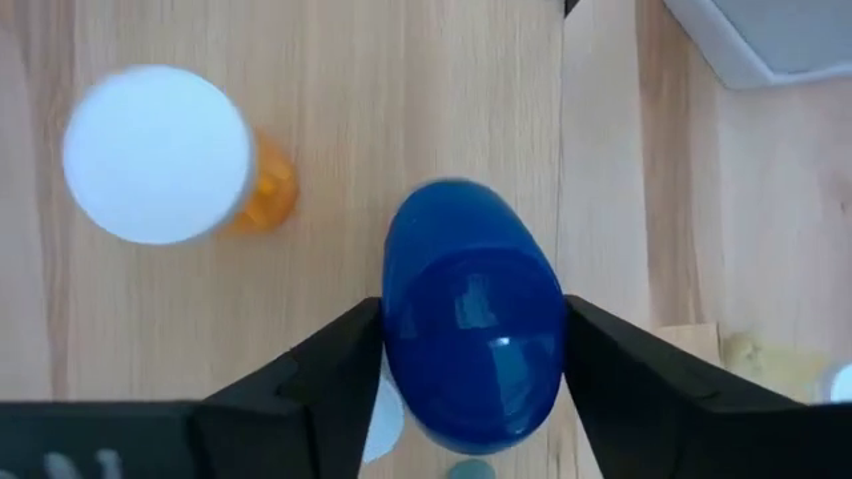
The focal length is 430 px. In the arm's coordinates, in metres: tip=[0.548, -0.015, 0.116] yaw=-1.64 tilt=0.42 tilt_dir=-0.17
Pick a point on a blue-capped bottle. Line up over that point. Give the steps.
Blue-capped bottle: pixel (473, 326)
Spot straight below the gripper: (472, 315)
Error right in the picture ~ -0.003 m
Error up in the picture ~ 0.000 m
Picture right, in the arm's axes = (cos(yaw), sin(yaw)) = (cos(-1.64), sin(-1.64)) = (-0.069, -0.998)
Picture up, in the arm's axes = (-sin(yaw), cos(yaw)) = (0.998, -0.069)
Move = error right * picture right + error up * picture up = -0.003 * (-0.069, -0.998) + 0.000 * (0.998, -0.069) = (0.000, 0.003) m
Target = tip + move = (0.548, -0.015) + (0.000, 0.003) = (0.548, -0.012) m
Length of the move = sqrt(0.000**2 + 0.003**2) = 0.003 m
Lined up to begin with (within 0.02 m)? 0.003 < 0.02, so yes
